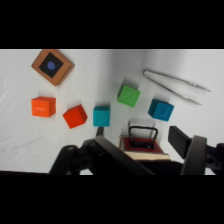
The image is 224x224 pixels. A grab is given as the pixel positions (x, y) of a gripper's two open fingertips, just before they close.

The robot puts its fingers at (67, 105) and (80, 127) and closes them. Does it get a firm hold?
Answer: Yes

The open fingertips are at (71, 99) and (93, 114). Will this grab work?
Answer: No

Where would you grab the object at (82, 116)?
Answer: [[69, 106], [83, 124]]

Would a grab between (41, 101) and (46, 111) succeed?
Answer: No

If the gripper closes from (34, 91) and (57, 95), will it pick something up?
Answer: No

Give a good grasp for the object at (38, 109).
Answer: [[38, 95], [52, 117]]

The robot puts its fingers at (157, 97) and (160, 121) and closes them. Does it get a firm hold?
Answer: Yes

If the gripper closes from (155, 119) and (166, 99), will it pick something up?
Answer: Yes

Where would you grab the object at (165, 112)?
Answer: [[158, 98], [160, 120]]

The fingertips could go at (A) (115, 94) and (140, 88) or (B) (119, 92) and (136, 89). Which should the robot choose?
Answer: A

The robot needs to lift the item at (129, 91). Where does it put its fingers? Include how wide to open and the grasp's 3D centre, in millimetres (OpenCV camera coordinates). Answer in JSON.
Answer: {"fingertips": [[116, 90], [138, 99]], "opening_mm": 78, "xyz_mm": [51, -61, 404]}

